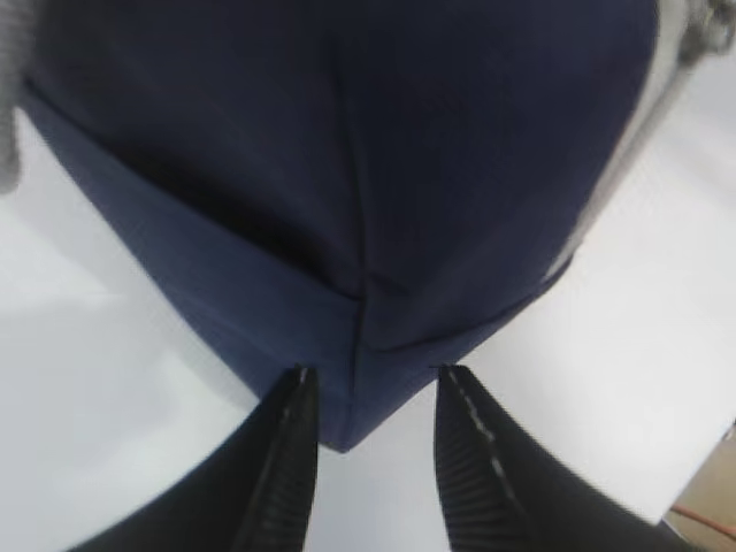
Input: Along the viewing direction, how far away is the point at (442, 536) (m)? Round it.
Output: Around 0.25 meters.
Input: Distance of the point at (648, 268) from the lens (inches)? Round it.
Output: Maybe 12 inches.
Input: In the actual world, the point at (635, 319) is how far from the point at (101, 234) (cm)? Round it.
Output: My estimate is 27 centimeters.
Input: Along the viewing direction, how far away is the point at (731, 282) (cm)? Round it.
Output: That's 30 centimeters.
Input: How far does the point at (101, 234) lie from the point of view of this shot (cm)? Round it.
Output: It's roughly 29 centimeters from the lens.
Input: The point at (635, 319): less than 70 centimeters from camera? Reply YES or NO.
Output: YES
